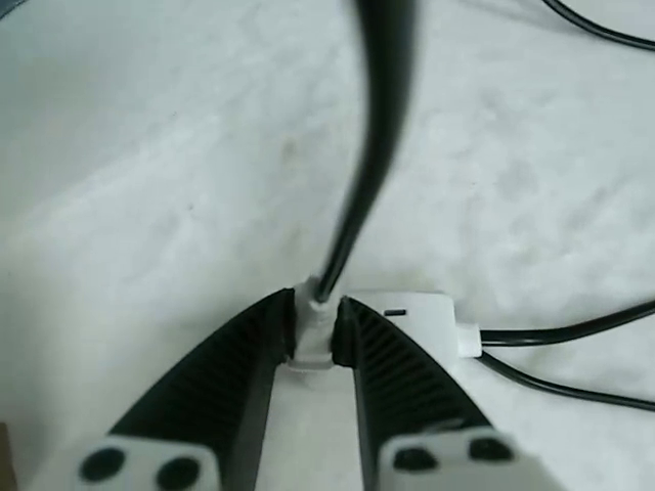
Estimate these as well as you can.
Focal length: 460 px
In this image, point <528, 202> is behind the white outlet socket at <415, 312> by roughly 3 cm.
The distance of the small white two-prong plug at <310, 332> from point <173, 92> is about 15 cm.
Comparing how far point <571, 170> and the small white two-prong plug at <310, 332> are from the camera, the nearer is the small white two-prong plug at <310, 332>.
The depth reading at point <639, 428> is 15 cm.
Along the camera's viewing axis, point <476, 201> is 18 cm out.
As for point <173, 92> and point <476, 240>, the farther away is point <173, 92>.
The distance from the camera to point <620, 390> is 15 cm.
